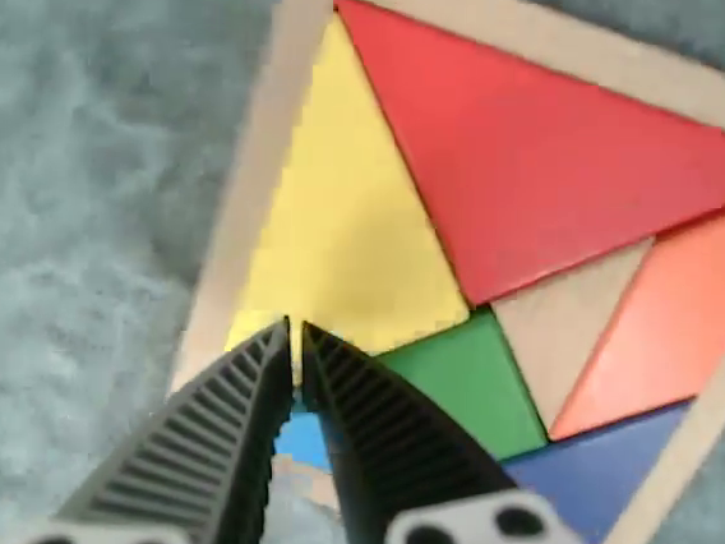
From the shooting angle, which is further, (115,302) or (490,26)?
(115,302)

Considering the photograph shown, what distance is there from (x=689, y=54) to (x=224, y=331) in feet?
0.352

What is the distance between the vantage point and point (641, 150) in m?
0.112

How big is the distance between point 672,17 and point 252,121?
79 millimetres

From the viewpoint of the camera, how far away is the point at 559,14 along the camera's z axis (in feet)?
0.346

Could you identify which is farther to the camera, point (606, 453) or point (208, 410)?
point (606, 453)

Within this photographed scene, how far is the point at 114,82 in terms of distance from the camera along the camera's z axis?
0.119 m

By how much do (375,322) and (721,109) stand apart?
7.7 cm

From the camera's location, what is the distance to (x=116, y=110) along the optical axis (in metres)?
0.120

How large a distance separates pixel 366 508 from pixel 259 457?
0.024 meters

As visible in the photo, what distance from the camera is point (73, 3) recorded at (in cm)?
11.4

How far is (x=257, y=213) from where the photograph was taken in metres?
0.120

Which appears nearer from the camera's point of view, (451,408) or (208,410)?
(208,410)

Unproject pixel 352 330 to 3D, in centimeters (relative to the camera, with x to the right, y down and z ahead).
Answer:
(-0.2, 1.3, 12.8)

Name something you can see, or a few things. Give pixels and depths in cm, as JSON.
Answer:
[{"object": "tan triangle", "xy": [560, 333], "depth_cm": 12.5}]

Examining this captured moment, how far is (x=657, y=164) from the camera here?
4.42 inches

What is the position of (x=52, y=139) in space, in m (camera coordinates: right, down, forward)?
(-0.067, -0.029, 0.123)

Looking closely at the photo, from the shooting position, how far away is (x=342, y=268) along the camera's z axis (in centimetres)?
12.3
